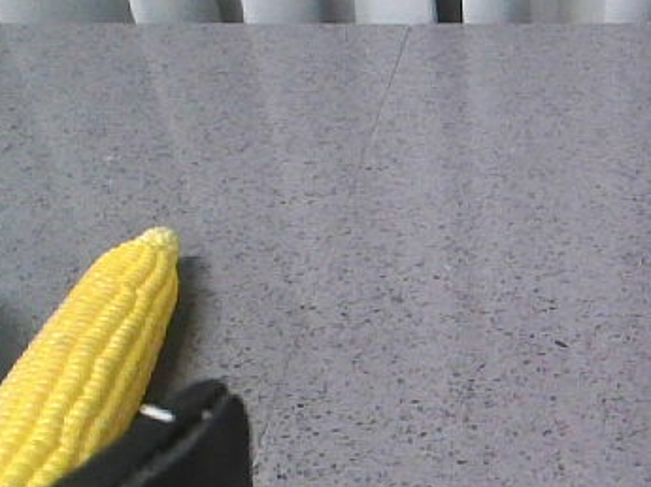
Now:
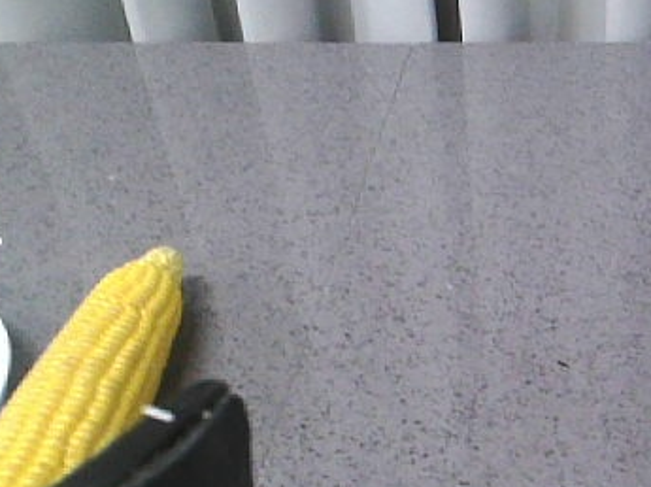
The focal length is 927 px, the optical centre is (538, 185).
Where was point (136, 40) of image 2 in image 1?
[136, 21]
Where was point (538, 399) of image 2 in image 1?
[536, 378]
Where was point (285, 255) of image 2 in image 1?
[282, 236]
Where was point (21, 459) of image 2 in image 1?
[16, 437]
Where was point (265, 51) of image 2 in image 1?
[262, 32]
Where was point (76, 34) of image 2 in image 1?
[76, 15]
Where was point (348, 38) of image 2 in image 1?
[347, 19]
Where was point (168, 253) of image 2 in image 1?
[165, 233]
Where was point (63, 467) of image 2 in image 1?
[58, 446]
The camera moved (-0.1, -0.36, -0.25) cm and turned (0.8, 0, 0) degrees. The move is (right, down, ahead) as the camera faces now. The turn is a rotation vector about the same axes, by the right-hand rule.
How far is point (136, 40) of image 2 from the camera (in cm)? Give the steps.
Same point in image 1: (136, 21)
Lens distortion: small
Without the rotation = (136, 21) rotated by (-0.8, 0, 0) degrees = (137, 34)
Shift in y = 34 - 40 = -6 px, too small to triangulate
Depth by eye ≈ 74.5 cm
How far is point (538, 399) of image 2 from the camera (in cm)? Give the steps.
Same point in image 1: (536, 378)
Lens distortion: small
Without the rotation = (536, 378) rotated by (-0.8, 0, 0) degrees = (536, 392)
Shift in y = 392 - 399 = -7 px, too small to triangulate
Depth by eye ≈ 41.0 cm
